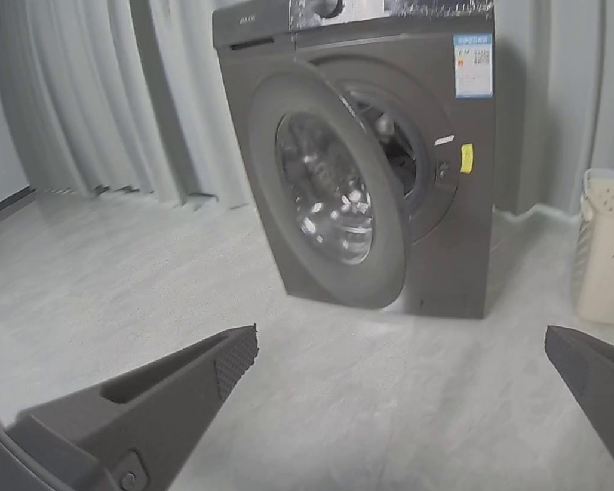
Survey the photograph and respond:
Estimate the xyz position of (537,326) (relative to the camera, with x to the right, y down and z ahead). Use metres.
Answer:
(0.594, 0.251, 0.688)

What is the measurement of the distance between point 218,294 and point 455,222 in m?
0.862

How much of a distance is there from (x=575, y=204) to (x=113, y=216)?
2.638 meters

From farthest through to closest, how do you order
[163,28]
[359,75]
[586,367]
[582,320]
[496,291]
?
[163,28], [496,291], [582,320], [359,75], [586,367]

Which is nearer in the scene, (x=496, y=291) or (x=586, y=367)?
(x=586, y=367)

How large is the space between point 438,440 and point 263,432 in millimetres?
382

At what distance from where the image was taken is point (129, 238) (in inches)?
67.06

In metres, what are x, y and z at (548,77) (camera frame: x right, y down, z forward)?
(0.834, -0.575, 0.756)

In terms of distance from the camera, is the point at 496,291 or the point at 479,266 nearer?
the point at 479,266

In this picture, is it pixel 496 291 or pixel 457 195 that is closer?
pixel 457 195

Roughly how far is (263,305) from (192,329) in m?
0.246

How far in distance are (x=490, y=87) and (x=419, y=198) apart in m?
0.277

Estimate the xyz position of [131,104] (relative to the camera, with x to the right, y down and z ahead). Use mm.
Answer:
(-965, -677, 1475)

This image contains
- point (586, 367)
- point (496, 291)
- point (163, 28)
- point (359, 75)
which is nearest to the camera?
point (586, 367)

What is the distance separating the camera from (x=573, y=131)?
800 millimetres

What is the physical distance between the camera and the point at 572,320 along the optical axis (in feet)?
2.123

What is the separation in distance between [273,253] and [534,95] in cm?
102.9

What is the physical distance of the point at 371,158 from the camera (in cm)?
39.4

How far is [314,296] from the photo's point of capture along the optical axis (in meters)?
0.977

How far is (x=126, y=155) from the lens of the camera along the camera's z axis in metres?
1.882

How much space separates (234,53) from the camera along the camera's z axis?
61.5 centimetres

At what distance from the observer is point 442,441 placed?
567mm

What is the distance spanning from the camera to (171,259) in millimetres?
1422
